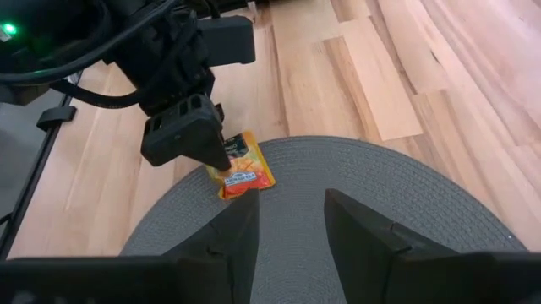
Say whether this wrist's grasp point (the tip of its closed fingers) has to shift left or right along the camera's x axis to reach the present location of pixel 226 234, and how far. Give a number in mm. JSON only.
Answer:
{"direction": "left", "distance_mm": 21}

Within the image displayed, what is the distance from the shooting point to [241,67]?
1.263 feet

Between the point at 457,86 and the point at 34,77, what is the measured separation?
0.365 metres

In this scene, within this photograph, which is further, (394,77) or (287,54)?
(287,54)

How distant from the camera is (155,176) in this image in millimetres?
318

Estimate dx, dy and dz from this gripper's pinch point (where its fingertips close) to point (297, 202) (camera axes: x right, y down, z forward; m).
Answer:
(0.018, 0.028, 0.154)

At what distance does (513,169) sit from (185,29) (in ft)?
0.989

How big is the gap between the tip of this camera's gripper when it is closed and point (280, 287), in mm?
152

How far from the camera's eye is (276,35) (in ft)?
1.327

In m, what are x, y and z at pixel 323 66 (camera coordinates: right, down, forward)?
(0.071, -0.113, 0.352)

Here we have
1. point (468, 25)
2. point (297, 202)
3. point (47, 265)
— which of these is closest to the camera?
point (47, 265)

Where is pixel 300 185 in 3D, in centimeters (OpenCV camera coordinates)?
(3.2, 3.1, 27.1)

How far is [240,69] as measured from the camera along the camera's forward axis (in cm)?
38.2

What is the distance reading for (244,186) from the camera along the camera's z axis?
0.273m

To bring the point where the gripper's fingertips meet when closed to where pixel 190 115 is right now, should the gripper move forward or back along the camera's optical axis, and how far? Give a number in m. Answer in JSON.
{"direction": "forward", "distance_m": 0.066}

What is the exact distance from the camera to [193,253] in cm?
5.7

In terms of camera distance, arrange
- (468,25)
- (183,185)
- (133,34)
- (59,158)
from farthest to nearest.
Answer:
(59,158)
(468,25)
(183,185)
(133,34)

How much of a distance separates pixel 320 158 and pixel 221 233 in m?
0.226

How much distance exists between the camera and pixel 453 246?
0.216m

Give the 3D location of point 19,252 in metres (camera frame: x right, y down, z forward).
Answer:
(-0.279, 0.110, 0.304)

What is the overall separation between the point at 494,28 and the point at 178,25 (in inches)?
14.27

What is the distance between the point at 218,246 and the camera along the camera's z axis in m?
0.061

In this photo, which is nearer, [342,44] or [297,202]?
[297,202]

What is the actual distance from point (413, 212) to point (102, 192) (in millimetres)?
334

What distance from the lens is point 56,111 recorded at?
0.410 meters

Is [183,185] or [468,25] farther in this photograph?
[468,25]

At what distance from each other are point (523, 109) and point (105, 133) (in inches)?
19.20
